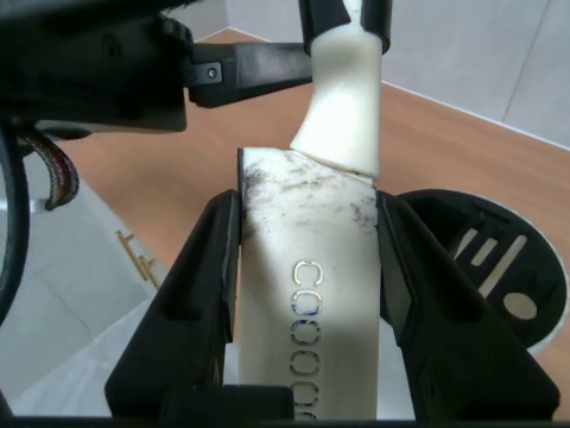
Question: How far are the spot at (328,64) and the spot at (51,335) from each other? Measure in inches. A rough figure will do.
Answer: 52in

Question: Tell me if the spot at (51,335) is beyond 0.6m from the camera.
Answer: yep

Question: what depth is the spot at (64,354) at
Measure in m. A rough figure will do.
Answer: 1.22m

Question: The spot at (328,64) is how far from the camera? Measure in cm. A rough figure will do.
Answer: 12cm

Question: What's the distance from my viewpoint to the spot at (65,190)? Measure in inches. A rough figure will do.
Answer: 6in

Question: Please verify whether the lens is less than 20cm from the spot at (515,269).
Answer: nope

